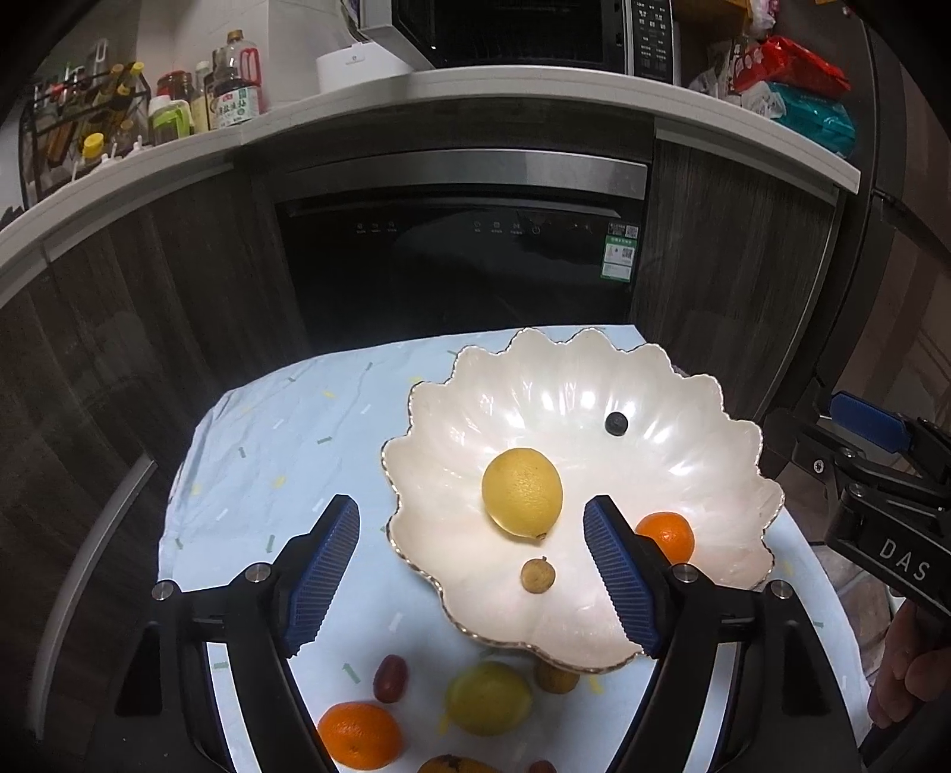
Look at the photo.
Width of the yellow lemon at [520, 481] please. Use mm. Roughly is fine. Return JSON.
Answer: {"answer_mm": 56}
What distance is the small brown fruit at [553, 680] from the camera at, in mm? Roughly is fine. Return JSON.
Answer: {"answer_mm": 159}
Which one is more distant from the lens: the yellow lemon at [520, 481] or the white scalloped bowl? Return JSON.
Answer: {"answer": "white scalloped bowl"}
